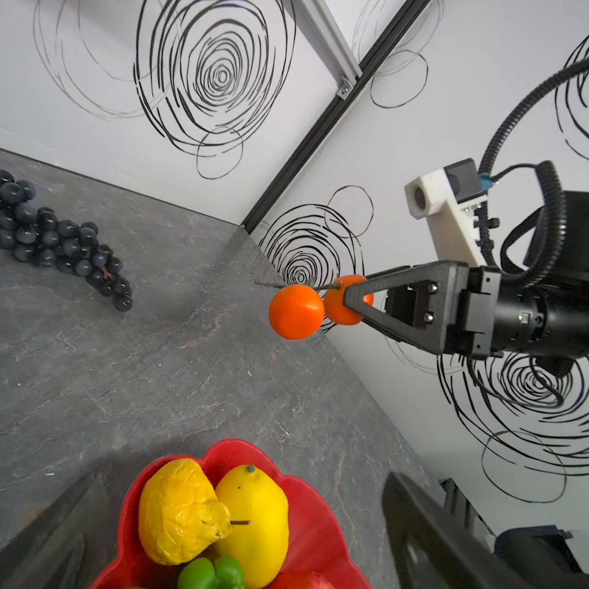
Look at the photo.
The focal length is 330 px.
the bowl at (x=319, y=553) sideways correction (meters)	right 0.069
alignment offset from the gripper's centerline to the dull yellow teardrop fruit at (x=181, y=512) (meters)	left 0.038, down 0.111
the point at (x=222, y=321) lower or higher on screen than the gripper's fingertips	higher
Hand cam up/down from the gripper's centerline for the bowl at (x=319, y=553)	down
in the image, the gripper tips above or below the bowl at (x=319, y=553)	above
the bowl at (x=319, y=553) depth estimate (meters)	0.297
